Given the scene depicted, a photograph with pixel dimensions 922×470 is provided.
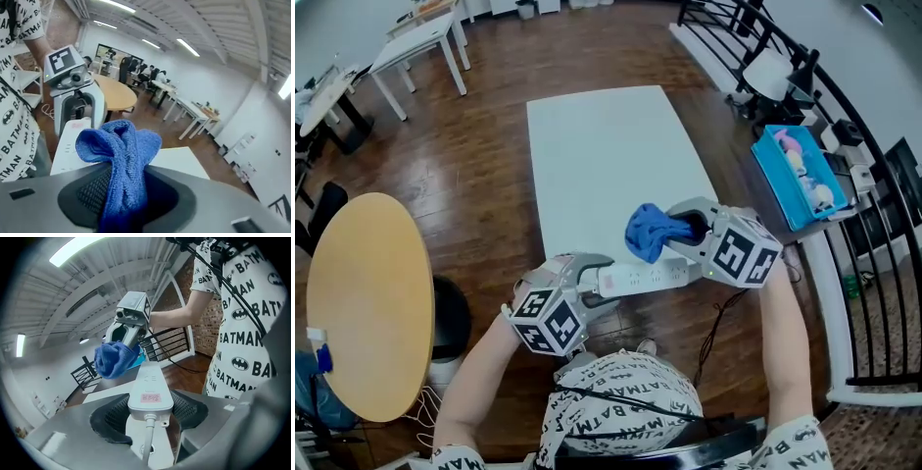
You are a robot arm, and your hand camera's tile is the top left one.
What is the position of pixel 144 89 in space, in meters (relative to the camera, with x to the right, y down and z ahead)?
(0.003, -1.298, 4.681)

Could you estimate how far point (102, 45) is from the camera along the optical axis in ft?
14.090

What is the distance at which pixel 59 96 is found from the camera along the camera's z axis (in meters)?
0.153

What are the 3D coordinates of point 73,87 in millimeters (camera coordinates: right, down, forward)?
(-148, -60, 164)

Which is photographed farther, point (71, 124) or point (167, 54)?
point (167, 54)

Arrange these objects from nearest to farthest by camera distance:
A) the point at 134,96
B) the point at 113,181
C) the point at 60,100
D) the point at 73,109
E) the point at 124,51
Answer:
the point at 113,181 < the point at 60,100 < the point at 73,109 < the point at 134,96 < the point at 124,51

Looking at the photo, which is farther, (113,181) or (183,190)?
(113,181)

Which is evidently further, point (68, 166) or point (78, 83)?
point (78, 83)

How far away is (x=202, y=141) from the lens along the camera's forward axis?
298.0cm

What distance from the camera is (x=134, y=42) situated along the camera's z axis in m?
4.716

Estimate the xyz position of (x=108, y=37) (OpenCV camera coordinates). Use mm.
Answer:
(-1866, -4346, 4129)

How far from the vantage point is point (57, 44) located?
2.184 metres

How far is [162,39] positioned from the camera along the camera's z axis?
430.0 centimetres

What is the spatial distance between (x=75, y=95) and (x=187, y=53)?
5.775m

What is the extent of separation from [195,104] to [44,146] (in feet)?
12.358

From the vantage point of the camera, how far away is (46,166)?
294mm

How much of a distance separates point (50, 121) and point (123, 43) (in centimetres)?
547.7

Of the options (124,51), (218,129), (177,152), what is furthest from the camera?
(124,51)

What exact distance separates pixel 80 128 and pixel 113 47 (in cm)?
608.2

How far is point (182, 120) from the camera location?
11.772ft

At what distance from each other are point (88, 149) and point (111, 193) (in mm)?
58

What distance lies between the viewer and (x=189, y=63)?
4.357 metres

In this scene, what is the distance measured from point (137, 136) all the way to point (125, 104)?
0.886m
